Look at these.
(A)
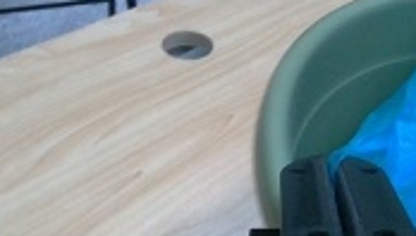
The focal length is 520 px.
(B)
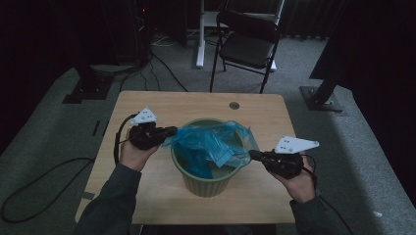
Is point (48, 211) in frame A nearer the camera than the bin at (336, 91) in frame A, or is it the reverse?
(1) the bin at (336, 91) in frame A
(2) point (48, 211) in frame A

1

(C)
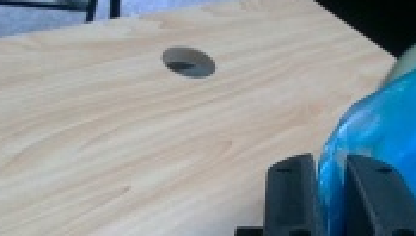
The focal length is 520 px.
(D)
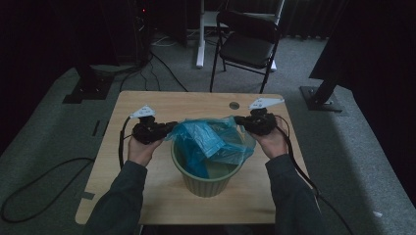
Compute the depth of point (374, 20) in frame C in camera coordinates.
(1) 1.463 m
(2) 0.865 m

1

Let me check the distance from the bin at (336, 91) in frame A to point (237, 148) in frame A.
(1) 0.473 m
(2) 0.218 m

2

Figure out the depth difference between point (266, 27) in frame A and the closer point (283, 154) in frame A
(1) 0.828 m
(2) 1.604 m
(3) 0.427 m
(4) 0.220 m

3

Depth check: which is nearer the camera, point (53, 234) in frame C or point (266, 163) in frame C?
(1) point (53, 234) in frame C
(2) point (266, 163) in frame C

1

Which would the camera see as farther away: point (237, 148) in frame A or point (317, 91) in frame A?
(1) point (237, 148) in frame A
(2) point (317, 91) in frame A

1

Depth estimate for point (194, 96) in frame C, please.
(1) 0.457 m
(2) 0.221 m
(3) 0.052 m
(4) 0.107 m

1

